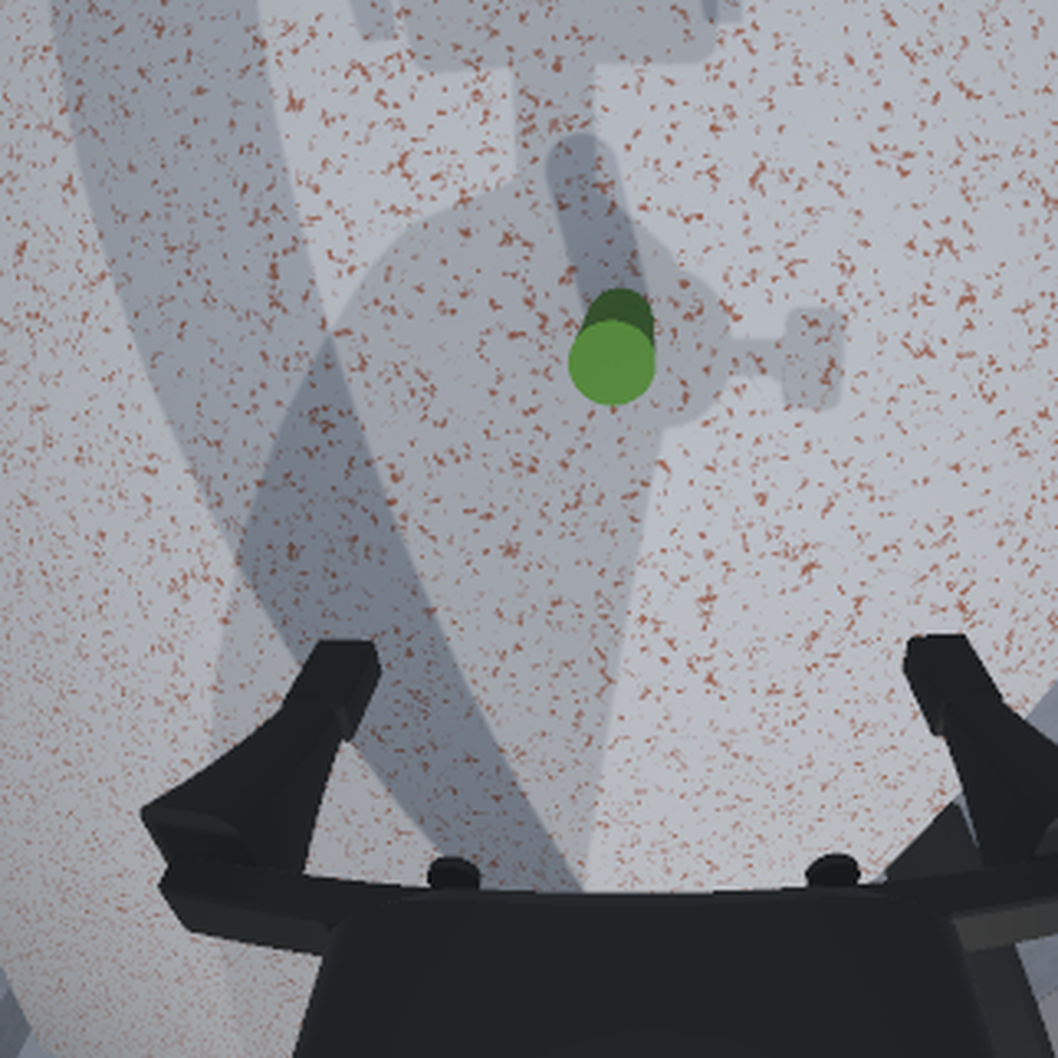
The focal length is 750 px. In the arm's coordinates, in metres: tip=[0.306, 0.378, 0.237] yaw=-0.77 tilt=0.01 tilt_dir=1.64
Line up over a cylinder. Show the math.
Cylinder: pixel (616, 349)
Where the gripper would land: (644, 392)
Offset right in the image ≈ -0.007 m
Offset up in the image ≈ 0.028 m
Image right, in the arm's axes = (cos(yaw), sin(yaw)) = (cos(-0.77), sin(-0.77)) = (0.718, -0.696)
Image up, in the arm's axes = (-sin(yaw), cos(yaw)) = (0.696, 0.718)
Move = offset right × image right + offset up × image up = -0.007 × (0.718, -0.696) + 0.028 × (0.696, 0.718) = (0.014, 0.025) m
New position = tip + move = (0.306, 0.378) + (0.014, 0.025) = (0.320, 0.403) m
Length of the move = √(0.014² + 0.025²) = 0.029 m
Lined up to begin with (within 0.02 m)? 0.029 ≥ 0.02, so no
